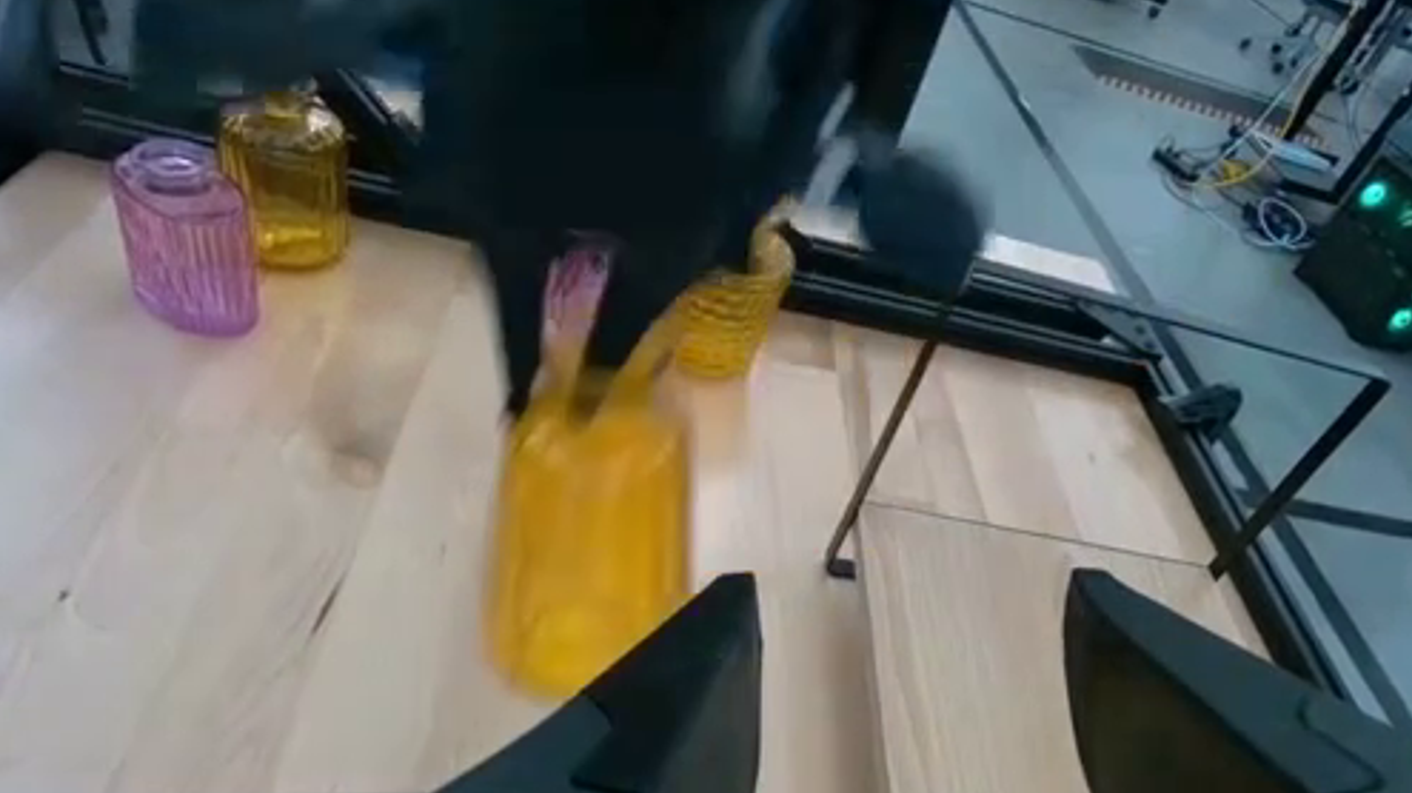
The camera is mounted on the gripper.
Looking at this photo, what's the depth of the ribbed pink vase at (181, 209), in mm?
421 mm
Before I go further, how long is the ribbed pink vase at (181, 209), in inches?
3.7 in
